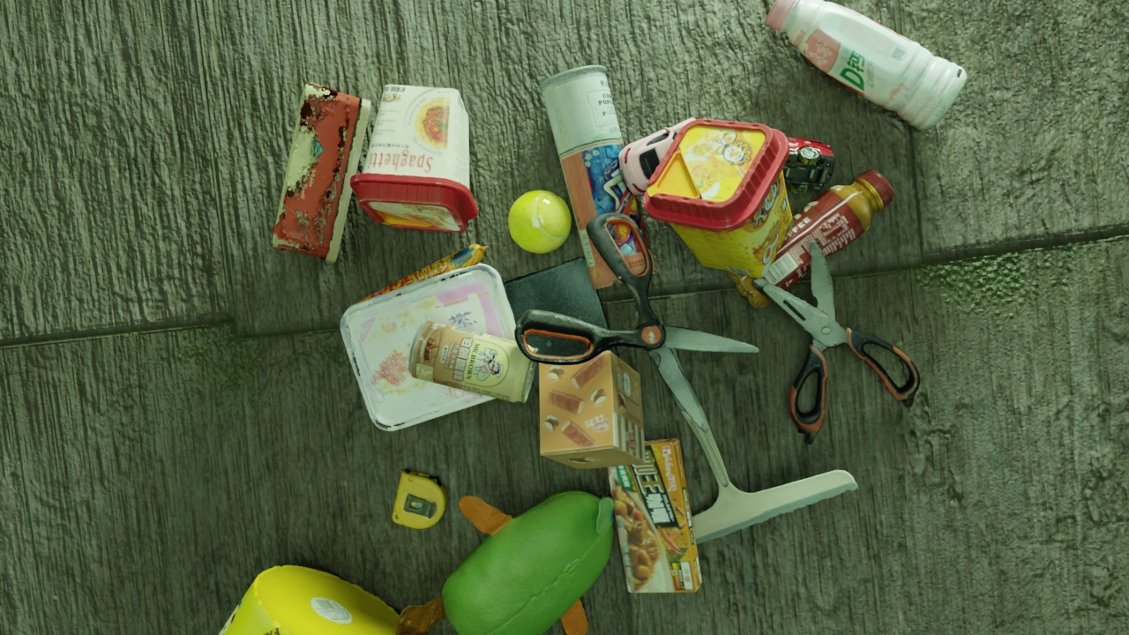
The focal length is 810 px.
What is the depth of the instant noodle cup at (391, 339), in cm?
84.6
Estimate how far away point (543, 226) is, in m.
0.80
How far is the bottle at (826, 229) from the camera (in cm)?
81.6
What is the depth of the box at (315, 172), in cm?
82.0
